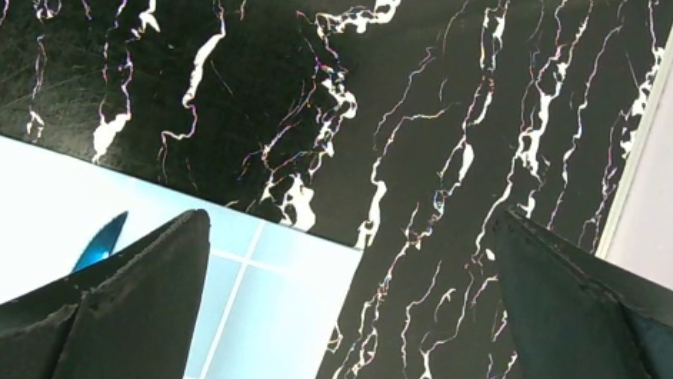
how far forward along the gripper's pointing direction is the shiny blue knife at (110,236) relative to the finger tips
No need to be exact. That'd be 9 cm.
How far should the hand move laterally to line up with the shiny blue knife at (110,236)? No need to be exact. Probably 14 cm left.
